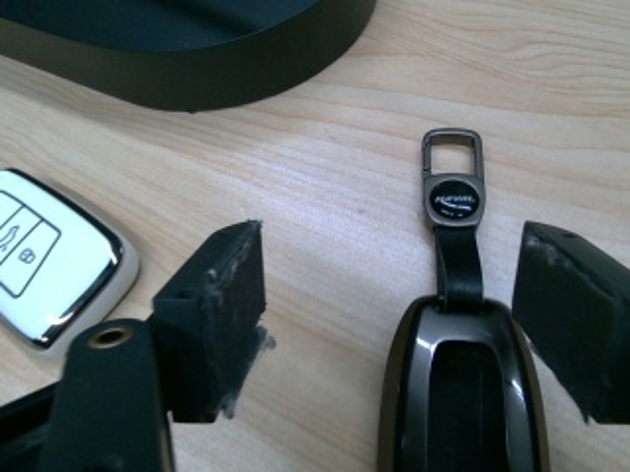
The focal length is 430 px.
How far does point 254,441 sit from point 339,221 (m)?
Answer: 0.073 metres
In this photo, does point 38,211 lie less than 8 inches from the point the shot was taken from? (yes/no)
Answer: yes
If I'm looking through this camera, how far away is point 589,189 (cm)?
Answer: 14.0 centimetres
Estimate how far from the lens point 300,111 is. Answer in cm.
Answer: 17.2 centimetres
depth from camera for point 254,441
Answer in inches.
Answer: 4.8 inches
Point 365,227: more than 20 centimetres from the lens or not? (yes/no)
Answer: no
